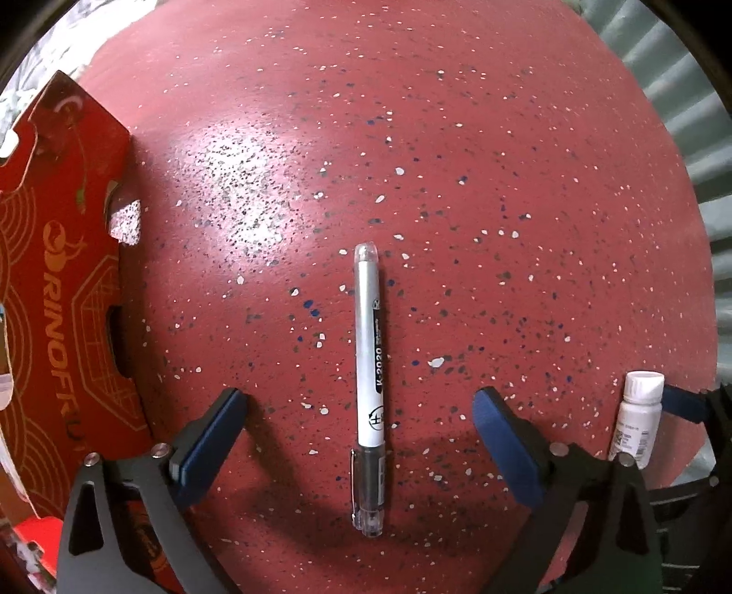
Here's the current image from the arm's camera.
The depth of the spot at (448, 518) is 109 mm.
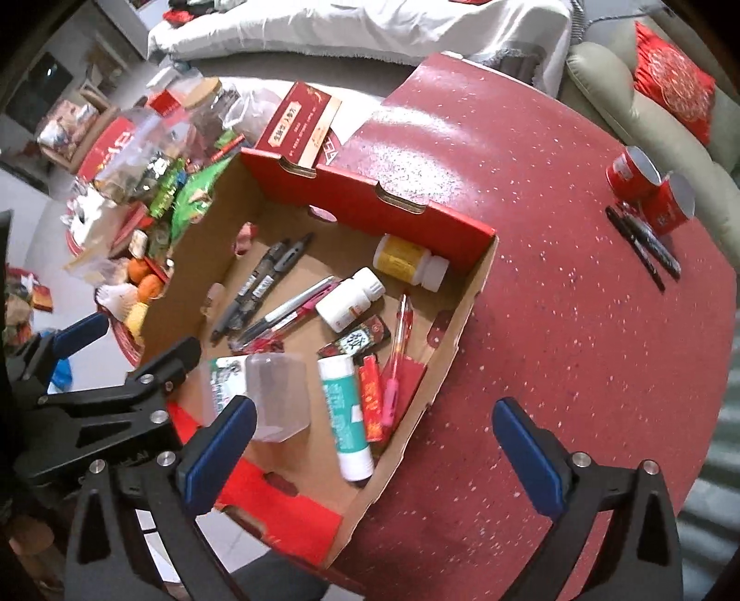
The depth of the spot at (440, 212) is 187 mm.
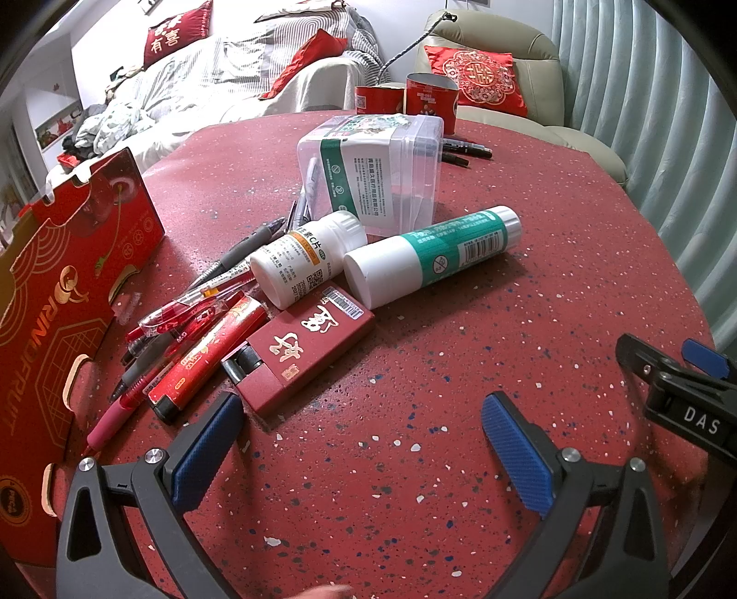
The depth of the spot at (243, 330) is 128 mm.
